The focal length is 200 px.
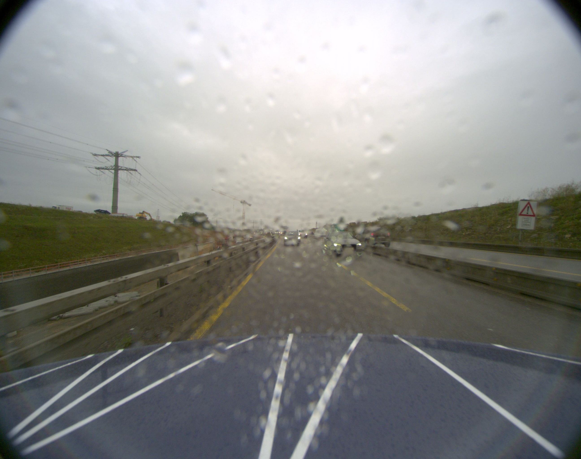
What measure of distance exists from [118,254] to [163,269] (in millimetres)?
14239

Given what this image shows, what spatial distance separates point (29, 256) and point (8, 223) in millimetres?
10492

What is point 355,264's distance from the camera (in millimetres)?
9703

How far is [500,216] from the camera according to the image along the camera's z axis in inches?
889

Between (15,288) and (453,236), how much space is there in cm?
5985

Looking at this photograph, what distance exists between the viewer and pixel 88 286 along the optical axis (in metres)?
39.4

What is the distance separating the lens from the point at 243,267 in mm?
8915

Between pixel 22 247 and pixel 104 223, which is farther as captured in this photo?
pixel 104 223

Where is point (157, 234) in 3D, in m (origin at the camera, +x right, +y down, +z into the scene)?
(-49.16, 0.99, 75.04)

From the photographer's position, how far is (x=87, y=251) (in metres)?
44.8

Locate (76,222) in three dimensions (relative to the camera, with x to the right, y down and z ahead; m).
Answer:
(-54.50, -2.42, 51.78)

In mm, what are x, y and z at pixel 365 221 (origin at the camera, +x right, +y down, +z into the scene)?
(23458, -3297, 64636)

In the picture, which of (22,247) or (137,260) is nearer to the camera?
(22,247)

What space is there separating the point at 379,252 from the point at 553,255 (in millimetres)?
7810

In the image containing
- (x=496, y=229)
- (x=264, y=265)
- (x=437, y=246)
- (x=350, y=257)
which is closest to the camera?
(x=264, y=265)

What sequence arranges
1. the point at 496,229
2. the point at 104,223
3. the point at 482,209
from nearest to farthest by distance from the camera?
1. the point at 496,229
2. the point at 482,209
3. the point at 104,223

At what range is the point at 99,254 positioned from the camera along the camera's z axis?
45.8m

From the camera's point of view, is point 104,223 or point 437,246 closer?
point 437,246

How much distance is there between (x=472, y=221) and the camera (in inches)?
985

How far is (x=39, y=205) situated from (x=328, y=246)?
75945 mm

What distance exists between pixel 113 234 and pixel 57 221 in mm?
10948

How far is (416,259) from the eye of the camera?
8.27 metres

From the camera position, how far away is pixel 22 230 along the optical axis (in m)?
39.2
